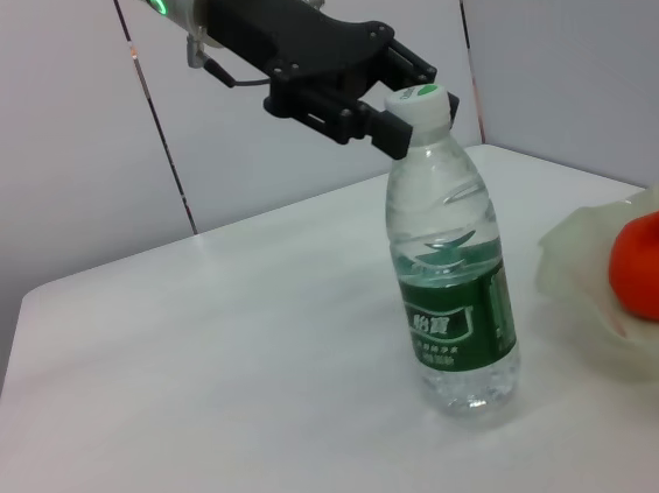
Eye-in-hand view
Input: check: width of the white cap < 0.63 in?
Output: no
